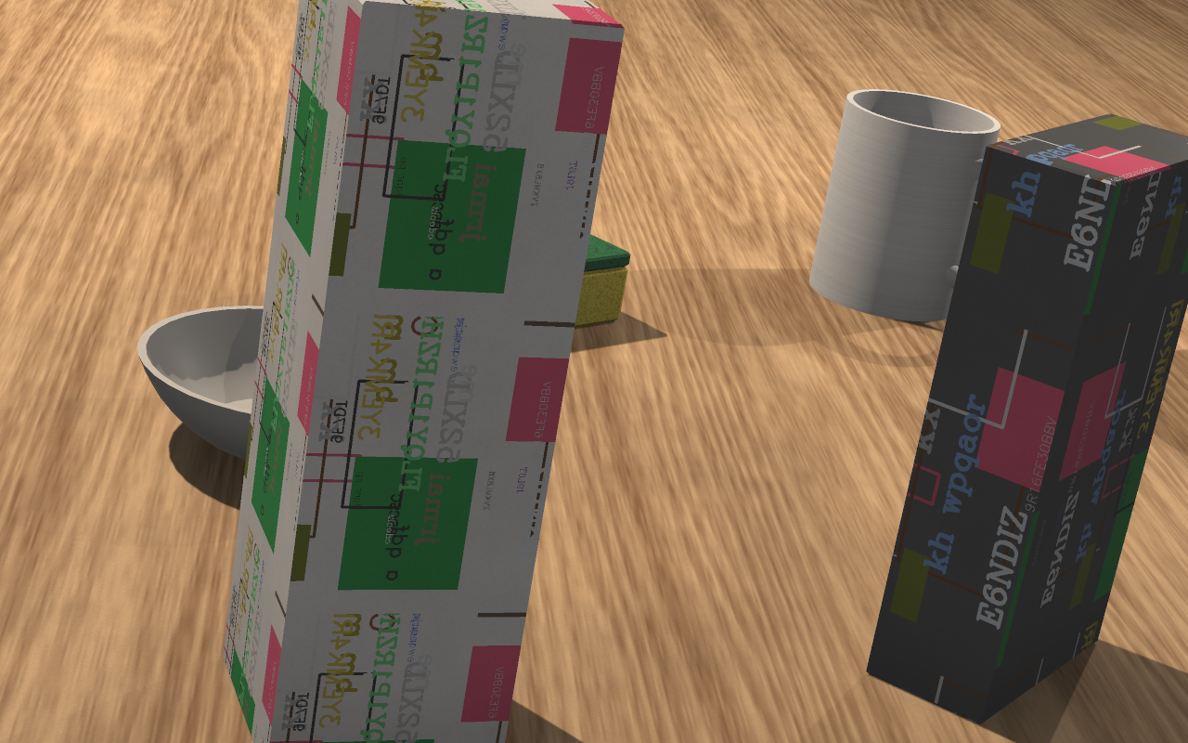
Q1. How far from the camera would you say the mug @ (899, 203) is, in cm? Tell me briefly.
A1. 104.7cm.

Q2. How far from the camera would you say the spot at pixel (750, 84) is, in cm? Tell me briefly.
A2. 150.2cm.

Q3. How far from the camera would you say the spot at pixel (310, 295) is, in cm? Tell me briefly.
A3. 56.4cm.

Q4. How far from the camera would you say the spot at pixel (553, 476) is, in cm? Tell me briefly.
A4. 82.0cm.

Q5. How far from the camera would you say the box @ (1038, 412) is, in cm? Tell me briefly.
A5. 65.8cm.

Q6. How far from the camera would you say the spot at pixel (199, 106) is, in cm? Tell me briefly.
A6. 122.4cm.

